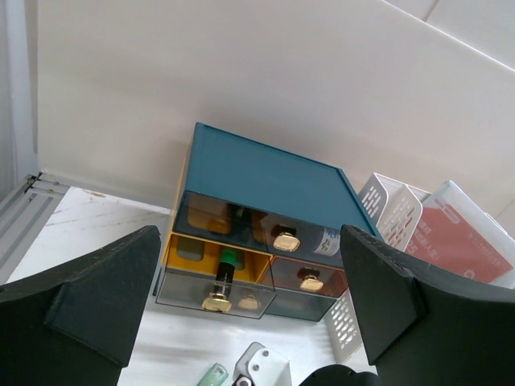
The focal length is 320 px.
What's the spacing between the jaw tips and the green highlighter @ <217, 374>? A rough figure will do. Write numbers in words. forty centimetres
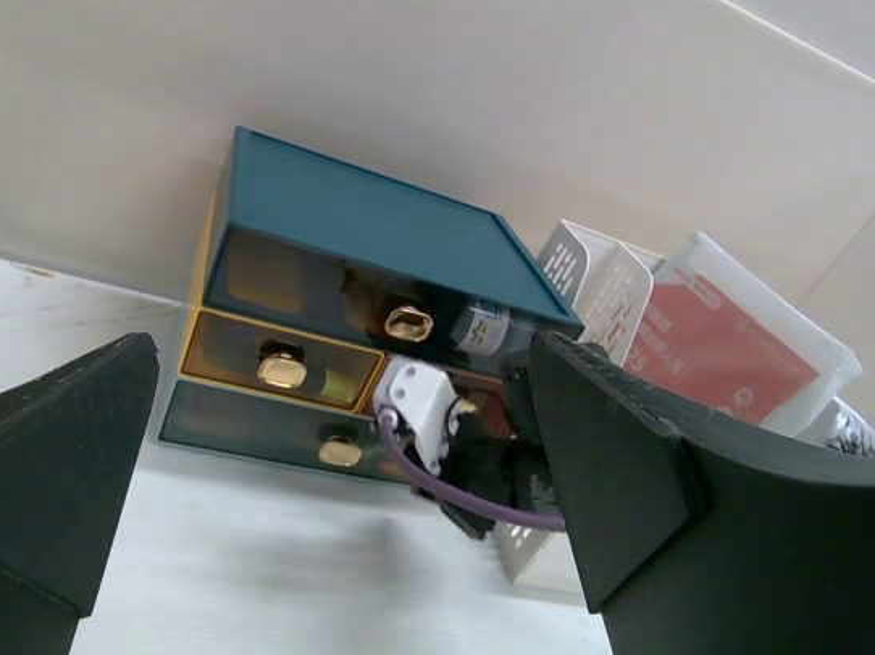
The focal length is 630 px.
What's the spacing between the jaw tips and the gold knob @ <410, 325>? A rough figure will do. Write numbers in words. thirty-eight centimetres
